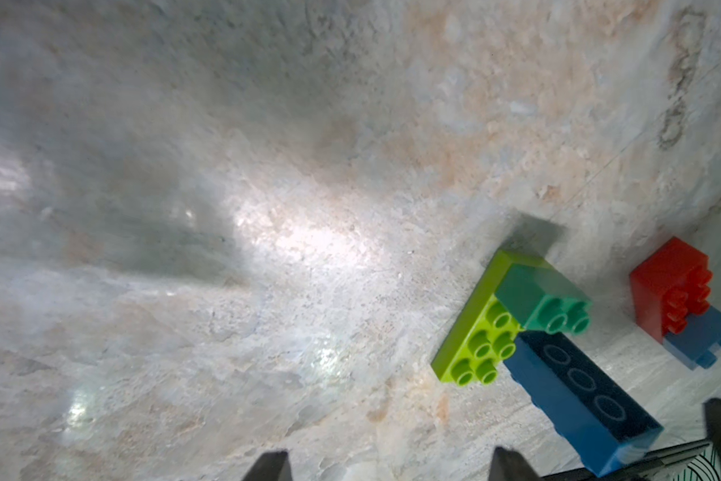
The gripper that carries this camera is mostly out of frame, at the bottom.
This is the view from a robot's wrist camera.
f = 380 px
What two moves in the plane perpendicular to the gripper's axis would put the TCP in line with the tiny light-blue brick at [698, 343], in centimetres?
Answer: right: 17.7cm, then down: 5.3cm
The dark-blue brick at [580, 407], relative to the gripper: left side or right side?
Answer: right
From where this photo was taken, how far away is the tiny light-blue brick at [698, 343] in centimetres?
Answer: 21.7cm
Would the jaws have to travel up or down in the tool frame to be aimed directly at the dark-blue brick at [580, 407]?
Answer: down
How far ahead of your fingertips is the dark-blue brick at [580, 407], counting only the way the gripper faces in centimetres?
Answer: 5.1cm
